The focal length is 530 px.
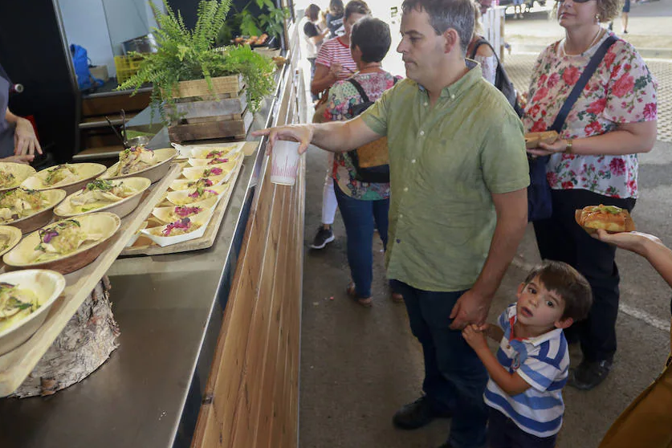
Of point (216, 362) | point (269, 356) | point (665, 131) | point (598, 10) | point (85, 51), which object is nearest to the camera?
point (216, 362)

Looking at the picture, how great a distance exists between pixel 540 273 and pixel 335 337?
1.86m

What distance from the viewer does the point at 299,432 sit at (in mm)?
3087

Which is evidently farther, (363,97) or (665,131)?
(665,131)

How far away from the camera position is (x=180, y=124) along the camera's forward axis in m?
2.69

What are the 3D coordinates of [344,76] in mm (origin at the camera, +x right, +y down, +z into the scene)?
(63, -1228, 4329)

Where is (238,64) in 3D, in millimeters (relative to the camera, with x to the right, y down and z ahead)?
(-531, -860, 2743)

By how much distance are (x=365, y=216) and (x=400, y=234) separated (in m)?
1.33

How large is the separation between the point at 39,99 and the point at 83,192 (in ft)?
15.6

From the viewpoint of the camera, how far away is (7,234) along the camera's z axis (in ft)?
4.02

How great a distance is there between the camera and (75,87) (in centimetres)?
532

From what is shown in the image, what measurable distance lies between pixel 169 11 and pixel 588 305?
2430 millimetres

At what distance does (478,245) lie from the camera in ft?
7.42

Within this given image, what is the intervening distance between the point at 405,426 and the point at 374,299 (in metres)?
1.28

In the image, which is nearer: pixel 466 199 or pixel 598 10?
pixel 466 199

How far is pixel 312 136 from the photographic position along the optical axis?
2.52 meters

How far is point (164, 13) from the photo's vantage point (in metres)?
2.78

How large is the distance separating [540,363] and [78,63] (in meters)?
5.51

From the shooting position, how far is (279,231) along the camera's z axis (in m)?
2.93

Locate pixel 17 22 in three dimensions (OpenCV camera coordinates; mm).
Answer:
(-3305, -2081, 4988)

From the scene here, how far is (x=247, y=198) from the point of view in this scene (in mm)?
1980

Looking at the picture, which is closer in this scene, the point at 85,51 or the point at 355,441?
the point at 355,441

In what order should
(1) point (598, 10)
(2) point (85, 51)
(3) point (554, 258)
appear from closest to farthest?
(1) point (598, 10) → (3) point (554, 258) → (2) point (85, 51)
